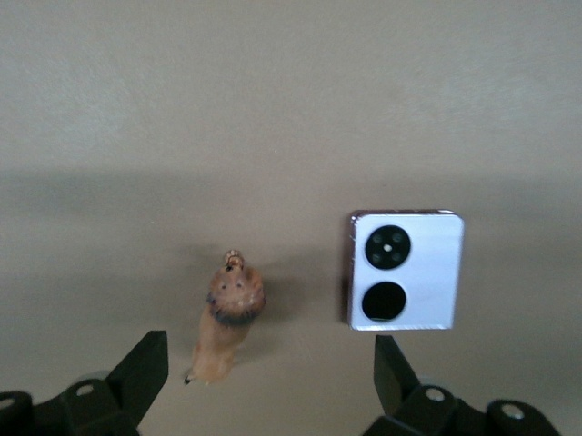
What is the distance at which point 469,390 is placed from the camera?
0.277 m

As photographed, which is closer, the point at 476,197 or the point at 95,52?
the point at 95,52

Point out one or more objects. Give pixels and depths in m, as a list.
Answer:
- phone (405, 270): 0.235 m
- lion (226, 318): 0.181 m

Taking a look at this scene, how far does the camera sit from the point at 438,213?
232 millimetres

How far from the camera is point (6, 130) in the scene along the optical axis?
0.740ft

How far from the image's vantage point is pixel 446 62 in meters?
0.223

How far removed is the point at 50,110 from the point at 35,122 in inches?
0.50

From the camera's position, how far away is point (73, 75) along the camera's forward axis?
0.219 meters

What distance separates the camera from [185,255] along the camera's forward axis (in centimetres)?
24.7

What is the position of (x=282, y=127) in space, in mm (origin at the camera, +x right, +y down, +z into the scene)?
(-7, -61, 229)

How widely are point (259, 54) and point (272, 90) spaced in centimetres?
2.3

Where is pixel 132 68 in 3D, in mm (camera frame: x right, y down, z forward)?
(-101, -96, 219)

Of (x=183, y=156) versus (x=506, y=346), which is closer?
(x=183, y=156)

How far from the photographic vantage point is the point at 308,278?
25.2 cm

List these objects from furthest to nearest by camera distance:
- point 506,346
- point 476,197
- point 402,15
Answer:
point 506,346 → point 476,197 → point 402,15

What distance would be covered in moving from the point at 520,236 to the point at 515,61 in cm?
11.8

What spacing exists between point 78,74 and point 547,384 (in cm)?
40.8

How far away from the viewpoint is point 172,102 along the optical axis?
0.224m
